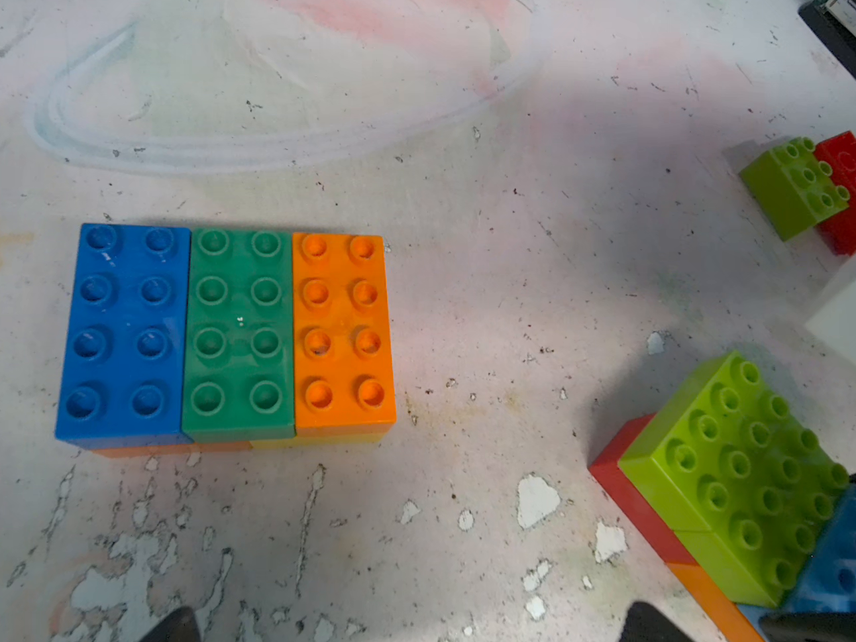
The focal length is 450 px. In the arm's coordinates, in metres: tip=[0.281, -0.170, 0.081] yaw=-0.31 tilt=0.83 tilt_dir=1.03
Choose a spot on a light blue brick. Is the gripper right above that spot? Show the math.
Light blue brick: at (855, 552)
Spot straight below the gripper: (362, 574)
Offset right in the picture ≈ 0.160 m
Offset up in the picture ≈ 0.007 m
Picture right, in the arm's axes = (cos(yaw), sin(yaw)) = (cos(-0.31), sin(-0.31)) = (0.952, -0.305)
Picture up, in the arm's axes = (-sin(yaw), cos(yaw)) = (0.305, 0.952)
Move = offset right × picture right + offset up × picture up = 0.160 × (0.952, -0.305) + 0.007 × (0.305, 0.952) = (0.154, -0.042) m
Target = tip + move = (0.281, -0.170) + (0.154, -0.042) = (0.435, -0.212) m
Length of the move = √(0.154² + (-0.042)²) = 0.160 m
Lined up (within 0.02 m)? 0.160 ≥ 0.02, so no
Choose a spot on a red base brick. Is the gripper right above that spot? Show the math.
Red base brick: at (626, 483)
Spot straight below the gripper: (362, 574)
Offset right in the picture ≈ 0.100 m
Offset up in the picture ≈ 0.030 m
Picture right, in the arm's axes = (cos(yaw), sin(yaw)) = (cos(-0.31), sin(-0.31)) = (0.952, -0.305)
Picture up, in the arm's axes = (-sin(yaw), cos(yaw)) = (0.305, 0.952)
Move = offset right × picture right + offset up × picture up = 0.100 × (0.952, -0.305) + 0.030 × (0.305, 0.952) = (0.104, -0.002) m
Target = tip + move = (0.281, -0.170) + (0.104, -0.002) = (0.385, -0.172) m
Length of the move = √(0.104² + (-0.002)²) = 0.104 m
Lined up (within 0.02 m)? 0.104 ≥ 0.02, so no
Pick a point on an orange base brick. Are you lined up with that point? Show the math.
Orange base brick: at (725, 615)
Spot straight below the gripper: (362, 574)
Offset right in the picture ≈ 0.138 m
Offset up in the picture ≈ -0.016 m
Picture right, in the arm's axes = (cos(yaw), sin(yaw)) = (cos(-0.31), sin(-0.31)) = (0.952, -0.305)
Picture up, in the arm's axes = (-sin(yaw), cos(yaw)) = (0.305, 0.952)
Move = offset right × picture right + offset up × picture up = 0.138 × (0.952, -0.305) + (-0.016) × (0.305, 0.952) = (0.126, -0.057) m
Target = tip + move = (0.281, -0.170) + (0.126, -0.057) = (0.407, -0.227) m
Length of the move = √(0.126² + (-0.057)²) = 0.138 m
Lined up (within 0.02 m)? 0.138 ≥ 0.02, so no
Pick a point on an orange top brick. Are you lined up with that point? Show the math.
Orange top brick: at (344, 332)
Spot straight below the gripper: (362, 574)
Offset right in the picture ≈ -0.014 m
Offset up in the picture ≈ 0.072 m
Picture right, in the arm's axes = (cos(yaw), sin(yaw)) = (cos(-0.31), sin(-0.31)) = (0.952, -0.305)
Picture up, in the arm's axes = (-sin(yaw), cos(yaw)) = (0.305, 0.952)
Move = offset right × picture right + offset up × picture up = -0.014 × (0.952, -0.305) + 0.072 × (0.305, 0.952) = (0.009, 0.073) m
Target = tip + move = (0.281, -0.170) + (0.009, 0.073) = (0.290, -0.097) m
Length of the move = √(0.009² + 0.073²) = 0.074 m
Lined up (within 0.02 m)? 0.074 ≥ 0.02, so no
